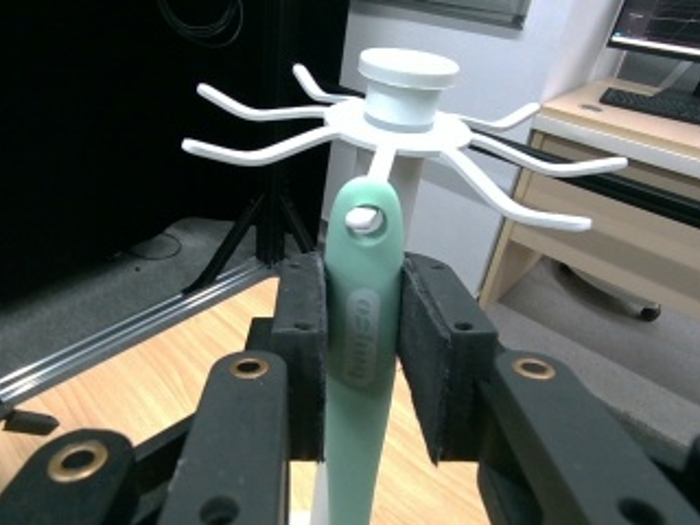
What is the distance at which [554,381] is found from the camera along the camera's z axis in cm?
6.7

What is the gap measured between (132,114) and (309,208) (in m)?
0.663

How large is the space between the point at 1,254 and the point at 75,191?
26.9cm

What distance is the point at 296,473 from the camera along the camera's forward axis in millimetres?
482

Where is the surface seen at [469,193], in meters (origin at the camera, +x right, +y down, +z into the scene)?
(0.368, -0.214, 1.502)

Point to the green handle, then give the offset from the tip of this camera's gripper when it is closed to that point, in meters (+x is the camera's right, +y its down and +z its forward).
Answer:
(359,438), offset (0.001, 0.043, 0.021)

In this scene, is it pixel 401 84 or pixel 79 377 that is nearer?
pixel 401 84

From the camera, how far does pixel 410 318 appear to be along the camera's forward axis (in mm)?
96

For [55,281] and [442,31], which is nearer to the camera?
[442,31]

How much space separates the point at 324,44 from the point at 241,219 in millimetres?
609

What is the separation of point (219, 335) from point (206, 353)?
35 millimetres

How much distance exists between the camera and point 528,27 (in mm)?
1180

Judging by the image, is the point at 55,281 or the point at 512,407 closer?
the point at 512,407

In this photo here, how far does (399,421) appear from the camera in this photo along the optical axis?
0.559 metres

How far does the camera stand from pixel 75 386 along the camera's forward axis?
537mm

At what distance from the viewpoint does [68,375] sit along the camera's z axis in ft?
4.092

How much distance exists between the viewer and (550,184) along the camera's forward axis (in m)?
1.365

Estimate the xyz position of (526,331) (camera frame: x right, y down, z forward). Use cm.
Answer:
(59.8, 23.5, 165.9)
